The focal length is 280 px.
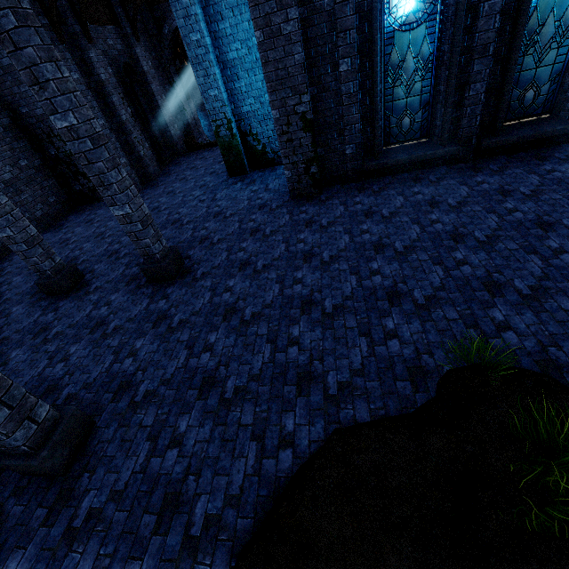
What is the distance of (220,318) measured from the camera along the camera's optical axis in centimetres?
539

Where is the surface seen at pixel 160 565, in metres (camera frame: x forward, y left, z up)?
(2.84, 1.24, -2.81)

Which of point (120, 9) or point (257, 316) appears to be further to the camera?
point (120, 9)

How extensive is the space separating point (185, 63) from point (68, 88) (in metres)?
20.4

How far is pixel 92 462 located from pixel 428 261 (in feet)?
20.2

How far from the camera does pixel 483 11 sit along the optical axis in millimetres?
6086

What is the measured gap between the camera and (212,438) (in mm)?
3689

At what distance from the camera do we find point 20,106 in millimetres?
10859

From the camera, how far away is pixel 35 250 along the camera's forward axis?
672cm

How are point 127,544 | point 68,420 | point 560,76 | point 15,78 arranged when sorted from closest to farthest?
1. point 127,544
2. point 68,420
3. point 560,76
4. point 15,78

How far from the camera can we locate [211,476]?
336cm

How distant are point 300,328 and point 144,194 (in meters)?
11.2

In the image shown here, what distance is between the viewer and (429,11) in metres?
6.48

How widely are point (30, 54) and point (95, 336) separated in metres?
4.72

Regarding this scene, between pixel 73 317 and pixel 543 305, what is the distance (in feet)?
29.2

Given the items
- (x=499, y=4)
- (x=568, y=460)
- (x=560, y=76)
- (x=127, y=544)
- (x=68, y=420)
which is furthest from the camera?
(x=560, y=76)

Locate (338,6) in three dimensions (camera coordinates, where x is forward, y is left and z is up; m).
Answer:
(6.22, -1.18, 6.07)

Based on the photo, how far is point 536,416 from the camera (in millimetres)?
3031

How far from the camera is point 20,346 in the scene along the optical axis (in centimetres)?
612

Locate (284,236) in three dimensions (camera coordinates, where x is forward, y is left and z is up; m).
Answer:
(7.20, -0.01, 1.23)

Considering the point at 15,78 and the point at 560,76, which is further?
the point at 15,78

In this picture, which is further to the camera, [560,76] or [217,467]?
[560,76]

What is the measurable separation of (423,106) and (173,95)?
15851 millimetres
